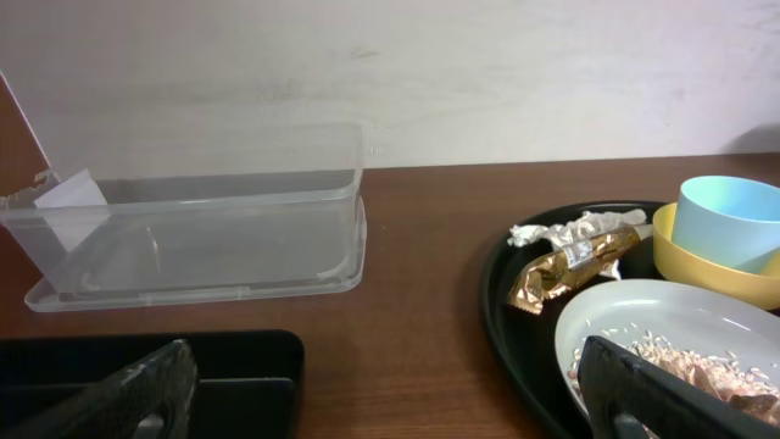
> If the light blue cup were moved across to the opposite side of the gripper, which way would it go in the image, right or left? Return JSON.
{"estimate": "left"}
> Is the gripper's horizontal pixel coordinate smaller or larger than the light blue cup's, when x is measured from the left edge of the camera image? Return JSON.
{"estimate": "smaller"}
> Suppose you stand behind the camera facing the same way. Which shoulder, right or left, is the black tray at (521, 333) farther from? Return JSON.
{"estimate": "left"}
